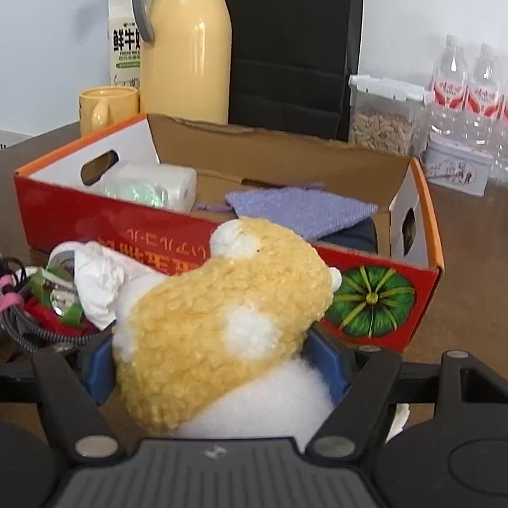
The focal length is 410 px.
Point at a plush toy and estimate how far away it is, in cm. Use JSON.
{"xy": [199, 339], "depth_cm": 10.4}
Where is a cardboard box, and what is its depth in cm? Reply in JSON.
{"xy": [230, 158], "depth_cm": 47.4}
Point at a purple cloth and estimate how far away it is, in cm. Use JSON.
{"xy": [314, 214], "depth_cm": 35.2}
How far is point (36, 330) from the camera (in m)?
0.218
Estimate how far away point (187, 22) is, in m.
0.504
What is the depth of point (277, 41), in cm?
58.9
